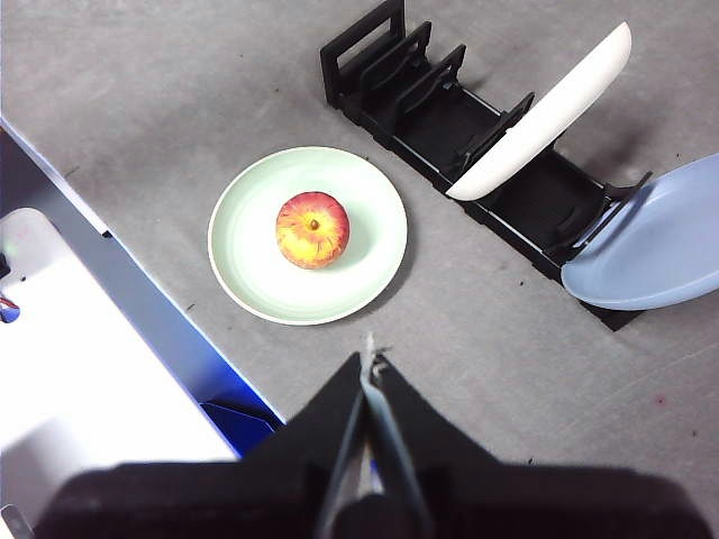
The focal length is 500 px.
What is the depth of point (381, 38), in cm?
58.9
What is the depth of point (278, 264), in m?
0.514
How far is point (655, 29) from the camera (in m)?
0.632
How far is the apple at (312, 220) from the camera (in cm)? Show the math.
Physical span ≈ 7.2 cm
Opposite edges: (312, 192), (312, 268)
Span in pixels = 268 - 192 = 76 px
Depth = focal length * physical span / span in pixels = 500 * 7.2 / 76 = 47.4 cm
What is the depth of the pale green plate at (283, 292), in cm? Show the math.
Physical span ≈ 19.8 cm
Opposite edges: (208, 235), (406, 235)
Span in pixels = 406 - 208 = 198 px
Depth = focal length * physical span / span in pixels = 500 * 19.8 / 198 = 50.0 cm
